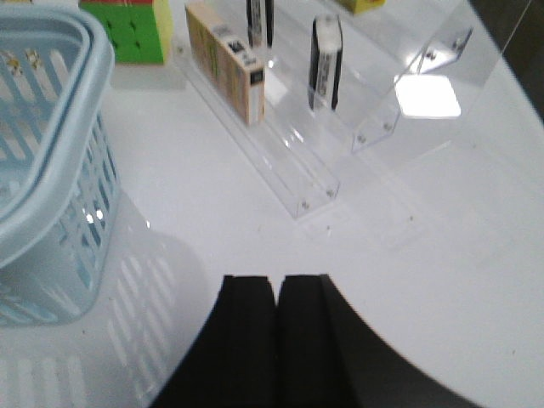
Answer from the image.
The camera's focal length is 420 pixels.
depth to pixel (365, 189):
45.8 centimetres
depth to pixel (425, 221):
43.6 centimetres
depth to pixel (249, 238):
41.8 centimetres
depth to pixel (303, 118):
52.0 centimetres
